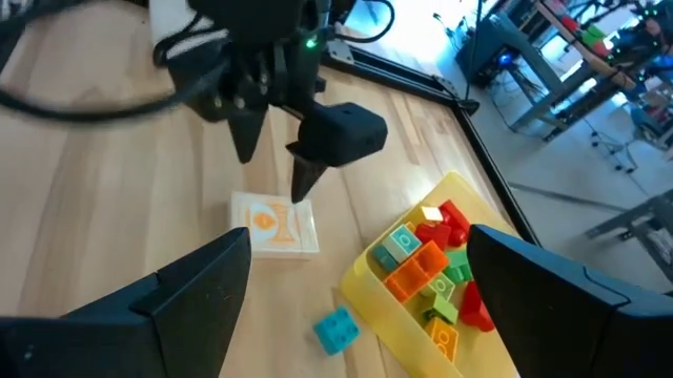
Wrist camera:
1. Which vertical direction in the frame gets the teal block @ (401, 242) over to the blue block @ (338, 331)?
down
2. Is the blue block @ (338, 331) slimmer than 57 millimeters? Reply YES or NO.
YES
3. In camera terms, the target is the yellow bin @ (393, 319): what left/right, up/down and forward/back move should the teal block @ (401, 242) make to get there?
left: 19 millimeters / down: 64 millimeters / back: 65 millimeters
